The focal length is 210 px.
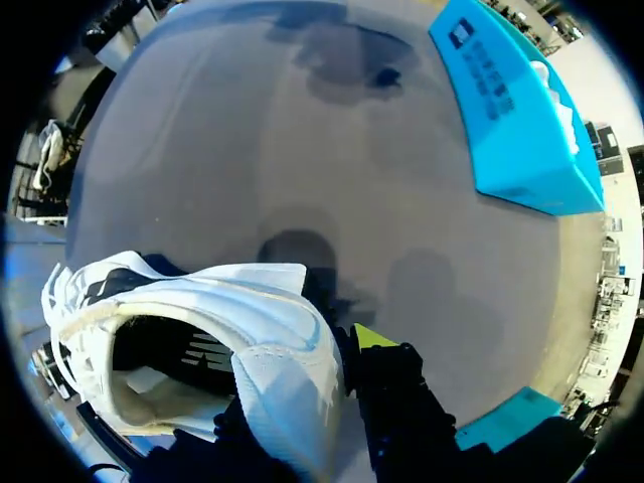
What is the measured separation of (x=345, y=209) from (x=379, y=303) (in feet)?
0.31

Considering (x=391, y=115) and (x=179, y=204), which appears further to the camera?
(x=391, y=115)

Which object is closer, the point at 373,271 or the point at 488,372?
the point at 373,271

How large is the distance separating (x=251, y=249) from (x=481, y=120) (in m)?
0.30

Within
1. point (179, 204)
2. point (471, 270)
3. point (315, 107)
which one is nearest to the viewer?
point (179, 204)

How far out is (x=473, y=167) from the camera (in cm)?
21.4

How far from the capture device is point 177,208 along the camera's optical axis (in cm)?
16.5

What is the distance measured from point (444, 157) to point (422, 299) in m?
0.16

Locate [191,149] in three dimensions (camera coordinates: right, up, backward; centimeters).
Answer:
(-15.0, 10.2, -16.5)

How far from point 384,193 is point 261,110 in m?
0.16

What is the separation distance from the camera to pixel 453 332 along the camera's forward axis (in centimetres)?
21.4

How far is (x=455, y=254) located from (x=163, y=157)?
34.4cm

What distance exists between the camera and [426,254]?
205 millimetres

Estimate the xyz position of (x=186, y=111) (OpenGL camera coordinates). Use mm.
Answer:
(-174, 159, -161)

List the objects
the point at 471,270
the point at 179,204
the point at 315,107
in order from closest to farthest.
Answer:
1. the point at 179,204
2. the point at 315,107
3. the point at 471,270

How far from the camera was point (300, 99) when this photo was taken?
0.600 feet

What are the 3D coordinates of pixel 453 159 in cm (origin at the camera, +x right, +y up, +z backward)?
(14.1, 10.6, -21.1)

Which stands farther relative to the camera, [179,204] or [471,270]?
[471,270]

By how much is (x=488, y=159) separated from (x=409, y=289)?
181 mm

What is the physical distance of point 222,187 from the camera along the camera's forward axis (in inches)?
6.80

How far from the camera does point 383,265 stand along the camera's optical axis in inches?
7.77

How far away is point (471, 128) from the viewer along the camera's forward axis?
20.2 cm

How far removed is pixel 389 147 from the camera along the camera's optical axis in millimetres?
198
